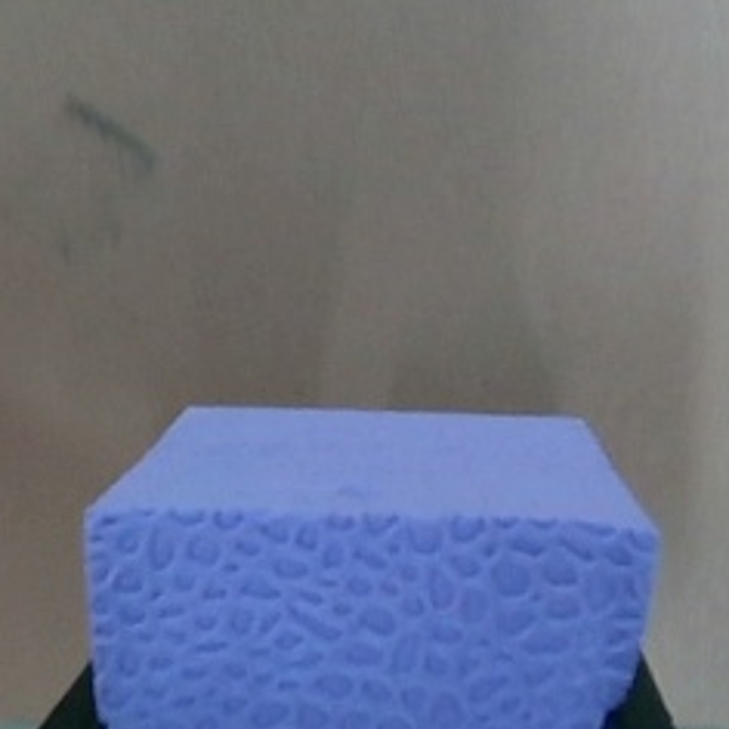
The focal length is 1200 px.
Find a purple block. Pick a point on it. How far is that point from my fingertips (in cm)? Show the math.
Where the fingertips would meet: at (376, 709), depth ~ 16.4 cm
Purple block: at (369, 622), depth ~ 12.6 cm
Forward = object depth - fingertip depth = 12.6 - 16.4 = -3.8 cm
Right of the fingertips ~ 0.2 cm
Down from the fingertips ~ -2.4 cm
Straight-line distance = sqrt(forward**2 + right**2 + down**2) = sqrt((-3.8)**2 + 0.2**2 + (-2.4)**2) = 4.5 cm
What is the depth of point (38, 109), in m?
0.21
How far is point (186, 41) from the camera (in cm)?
20.9
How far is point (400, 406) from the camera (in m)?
0.20
